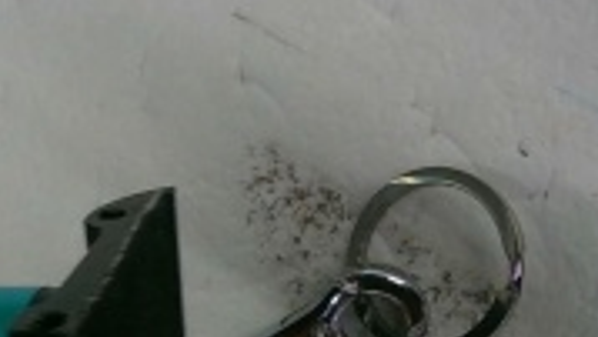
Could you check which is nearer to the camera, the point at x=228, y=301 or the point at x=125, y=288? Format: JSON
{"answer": "point at x=125, y=288"}
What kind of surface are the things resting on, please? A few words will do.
A plain, whitish surface
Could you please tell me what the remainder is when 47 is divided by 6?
The remainder is 5
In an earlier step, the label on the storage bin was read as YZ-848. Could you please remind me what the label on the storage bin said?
The label on the storage bin said YZ-848.
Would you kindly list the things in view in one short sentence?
There is a shiny metal ring with a metal fitting, a scattering of small dark specks, and a black and teal gripper part at the left edge.
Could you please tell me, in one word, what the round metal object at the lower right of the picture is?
Ring
